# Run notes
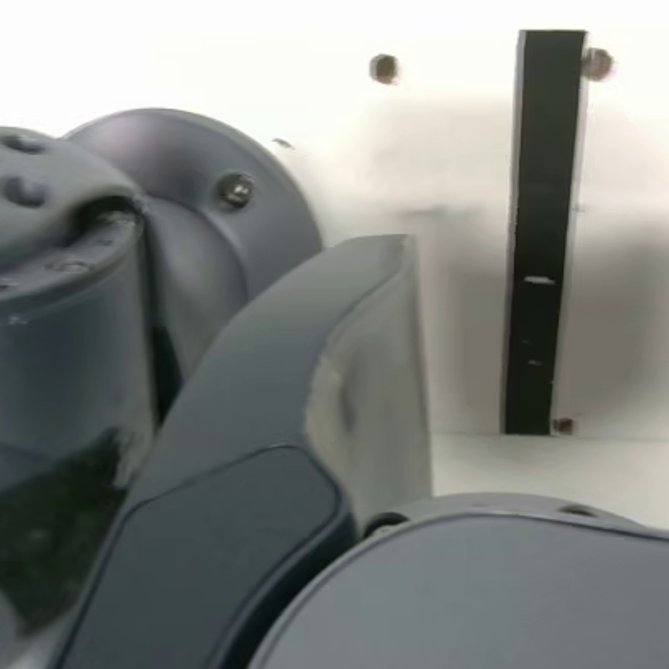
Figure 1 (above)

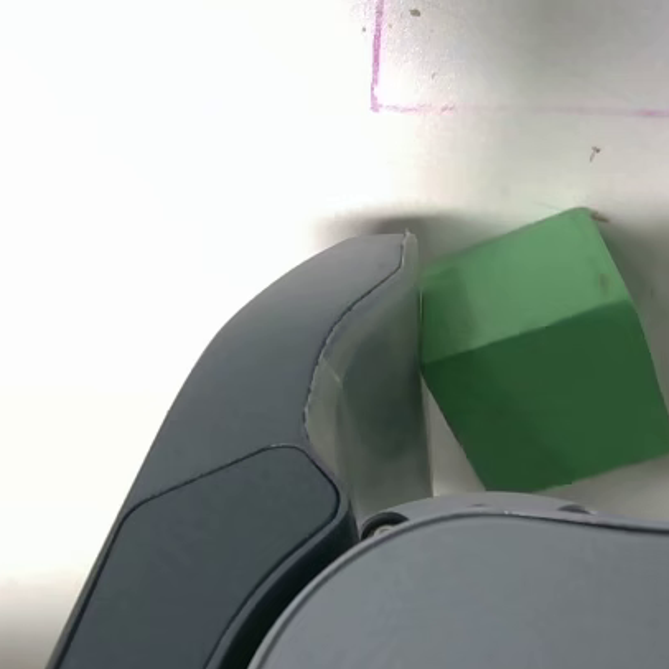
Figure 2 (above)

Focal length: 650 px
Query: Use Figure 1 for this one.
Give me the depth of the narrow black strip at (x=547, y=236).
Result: Looks like 218 millimetres.
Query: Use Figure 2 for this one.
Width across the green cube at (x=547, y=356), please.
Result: 40 millimetres wide.
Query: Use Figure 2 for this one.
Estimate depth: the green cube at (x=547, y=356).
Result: Around 120 millimetres.
